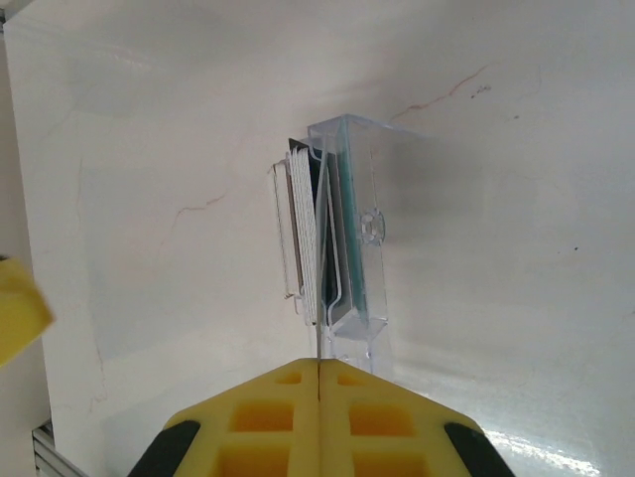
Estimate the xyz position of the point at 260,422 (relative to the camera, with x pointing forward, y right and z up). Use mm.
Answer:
(72, -10, -34)

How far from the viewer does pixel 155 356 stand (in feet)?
1.495

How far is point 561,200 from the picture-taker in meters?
0.208

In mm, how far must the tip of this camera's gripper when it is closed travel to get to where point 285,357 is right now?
253

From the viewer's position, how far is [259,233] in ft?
1.106

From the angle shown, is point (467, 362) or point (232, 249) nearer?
point (467, 362)

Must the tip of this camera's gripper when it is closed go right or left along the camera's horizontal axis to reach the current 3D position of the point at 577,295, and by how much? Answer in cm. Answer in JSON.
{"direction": "right", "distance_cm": 14.0}

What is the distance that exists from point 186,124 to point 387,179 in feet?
0.719

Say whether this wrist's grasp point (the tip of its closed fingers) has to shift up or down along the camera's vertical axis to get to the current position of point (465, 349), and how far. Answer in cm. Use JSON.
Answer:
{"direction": "down", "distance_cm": 3.7}

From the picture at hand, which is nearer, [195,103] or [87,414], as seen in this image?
[195,103]

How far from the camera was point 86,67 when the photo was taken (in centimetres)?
47.0

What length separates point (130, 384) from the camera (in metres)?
0.497

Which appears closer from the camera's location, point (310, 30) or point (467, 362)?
point (467, 362)

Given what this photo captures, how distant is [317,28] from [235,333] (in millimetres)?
269

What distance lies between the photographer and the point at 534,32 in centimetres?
20.6

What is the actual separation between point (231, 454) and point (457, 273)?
0.698ft

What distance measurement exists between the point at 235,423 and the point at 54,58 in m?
0.624

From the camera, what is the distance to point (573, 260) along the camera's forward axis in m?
0.208

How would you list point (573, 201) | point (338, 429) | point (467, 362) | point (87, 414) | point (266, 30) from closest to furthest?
point (338, 429) < point (573, 201) < point (467, 362) < point (266, 30) < point (87, 414)

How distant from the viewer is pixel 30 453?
28.63 inches

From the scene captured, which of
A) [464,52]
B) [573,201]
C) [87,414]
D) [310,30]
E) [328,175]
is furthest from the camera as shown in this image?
[87,414]

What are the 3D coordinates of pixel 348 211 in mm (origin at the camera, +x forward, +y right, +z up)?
(183, 16, 13)

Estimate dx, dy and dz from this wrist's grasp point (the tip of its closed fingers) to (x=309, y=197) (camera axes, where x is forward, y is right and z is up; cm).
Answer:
(8.8, -0.4, 5.3)

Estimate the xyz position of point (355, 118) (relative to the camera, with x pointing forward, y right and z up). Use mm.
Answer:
(272, 28, 84)

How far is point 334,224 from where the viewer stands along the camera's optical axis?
184 millimetres

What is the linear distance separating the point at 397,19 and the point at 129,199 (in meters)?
0.348

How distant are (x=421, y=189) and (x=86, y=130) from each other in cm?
44.1
